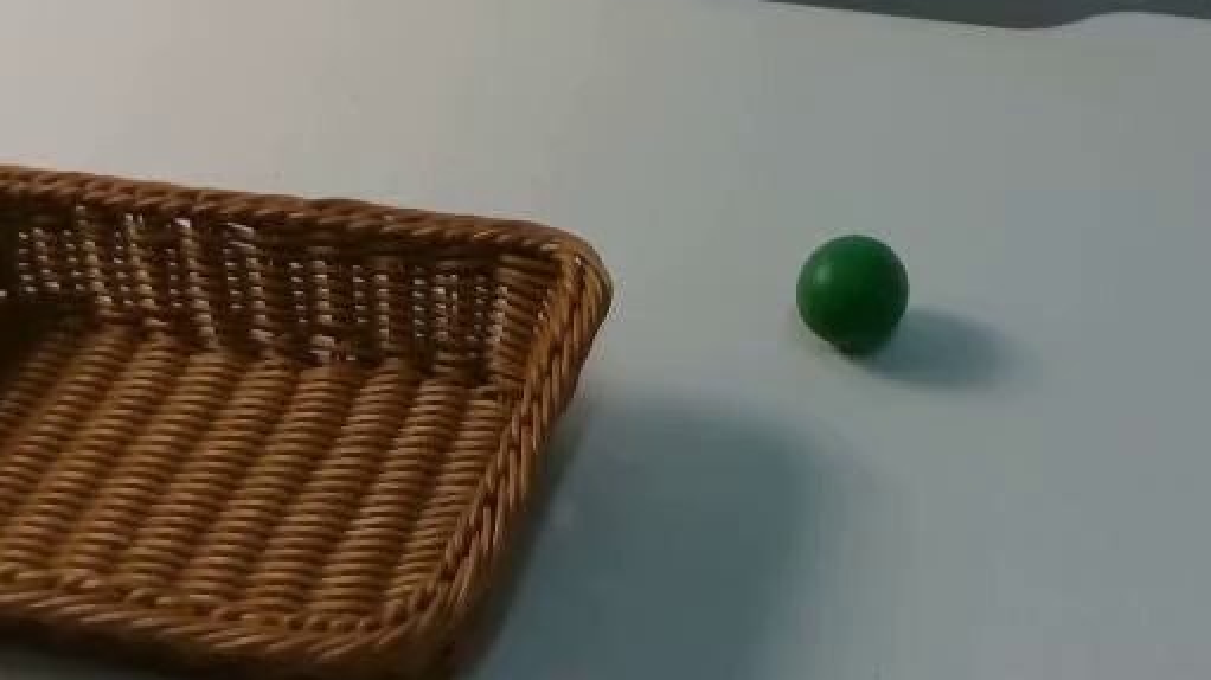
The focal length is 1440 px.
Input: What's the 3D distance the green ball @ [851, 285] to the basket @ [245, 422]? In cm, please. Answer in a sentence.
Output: They're about 23.4 cm apart.
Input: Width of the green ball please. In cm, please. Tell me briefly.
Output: roughly 4.2 cm
